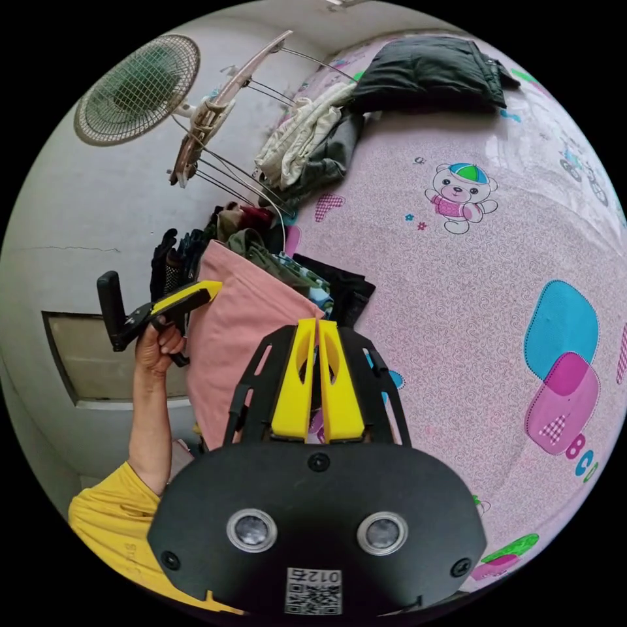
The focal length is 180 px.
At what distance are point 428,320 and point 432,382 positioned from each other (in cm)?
10.5

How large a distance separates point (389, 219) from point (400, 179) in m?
0.11

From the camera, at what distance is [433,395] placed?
0.25m

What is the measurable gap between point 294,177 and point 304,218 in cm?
13.8

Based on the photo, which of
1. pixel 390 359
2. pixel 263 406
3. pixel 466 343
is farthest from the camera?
pixel 390 359

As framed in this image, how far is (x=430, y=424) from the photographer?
9.67 inches

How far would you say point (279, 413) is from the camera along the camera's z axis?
64 mm

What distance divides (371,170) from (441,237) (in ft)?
0.90

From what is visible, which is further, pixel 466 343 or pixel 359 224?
pixel 359 224

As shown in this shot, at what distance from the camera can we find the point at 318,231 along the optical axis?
1.571 ft

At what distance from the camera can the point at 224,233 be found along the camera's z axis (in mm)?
632

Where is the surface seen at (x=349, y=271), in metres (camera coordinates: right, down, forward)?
(0.080, -0.109, 0.398)

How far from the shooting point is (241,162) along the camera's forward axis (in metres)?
0.90

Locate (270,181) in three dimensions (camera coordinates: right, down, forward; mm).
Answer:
(-157, -505, 547)

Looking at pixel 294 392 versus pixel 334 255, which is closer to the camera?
pixel 294 392

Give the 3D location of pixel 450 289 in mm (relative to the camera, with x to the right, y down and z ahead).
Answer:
(227, -51, 250)

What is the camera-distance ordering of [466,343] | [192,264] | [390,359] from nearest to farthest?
[466,343]
[390,359]
[192,264]

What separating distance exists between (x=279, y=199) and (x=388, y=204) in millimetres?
399

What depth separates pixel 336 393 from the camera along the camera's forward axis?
7.2 cm

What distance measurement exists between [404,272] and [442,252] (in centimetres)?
8.0

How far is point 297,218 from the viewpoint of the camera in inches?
21.79

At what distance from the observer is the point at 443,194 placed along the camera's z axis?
0.25 meters

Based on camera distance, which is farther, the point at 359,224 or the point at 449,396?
the point at 359,224
